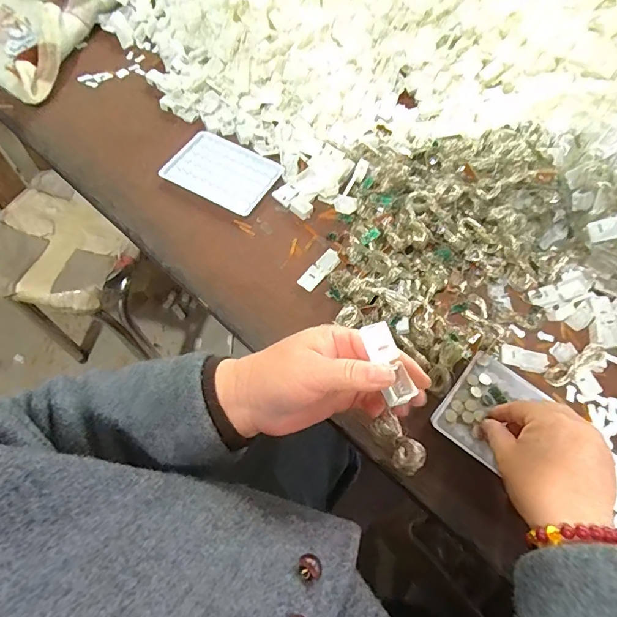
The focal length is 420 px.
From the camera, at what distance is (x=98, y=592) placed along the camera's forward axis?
0.626 feet

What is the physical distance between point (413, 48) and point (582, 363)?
495 millimetres

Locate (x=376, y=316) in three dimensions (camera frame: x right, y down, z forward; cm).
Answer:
(7.1, 0.8, 43.6)

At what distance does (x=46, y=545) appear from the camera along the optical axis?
8.17 inches

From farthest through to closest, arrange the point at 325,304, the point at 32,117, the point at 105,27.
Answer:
1. the point at 105,27
2. the point at 32,117
3. the point at 325,304

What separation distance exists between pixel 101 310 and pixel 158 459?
0.556 m

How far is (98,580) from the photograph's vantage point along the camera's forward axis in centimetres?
19.6

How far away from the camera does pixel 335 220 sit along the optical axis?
509 mm

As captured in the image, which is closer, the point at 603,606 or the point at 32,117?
the point at 603,606

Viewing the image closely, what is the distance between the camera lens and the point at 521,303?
0.453 meters

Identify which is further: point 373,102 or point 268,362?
point 373,102

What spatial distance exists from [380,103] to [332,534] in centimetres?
53.8

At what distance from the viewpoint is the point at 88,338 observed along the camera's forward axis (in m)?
1.275

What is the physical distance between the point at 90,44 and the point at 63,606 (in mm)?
752

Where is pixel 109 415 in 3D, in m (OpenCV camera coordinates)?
(-0.146, 0.078, 0.306)

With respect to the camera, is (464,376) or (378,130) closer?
(464,376)

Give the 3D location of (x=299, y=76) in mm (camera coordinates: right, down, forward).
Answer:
(-13, -321, 578)

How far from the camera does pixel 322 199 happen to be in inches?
20.37

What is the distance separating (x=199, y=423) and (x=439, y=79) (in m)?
0.571

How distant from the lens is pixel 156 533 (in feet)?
0.760

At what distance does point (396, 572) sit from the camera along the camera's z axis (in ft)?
3.278

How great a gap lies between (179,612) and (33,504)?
3.61 inches

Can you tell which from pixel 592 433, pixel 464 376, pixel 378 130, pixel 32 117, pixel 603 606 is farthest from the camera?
pixel 32 117
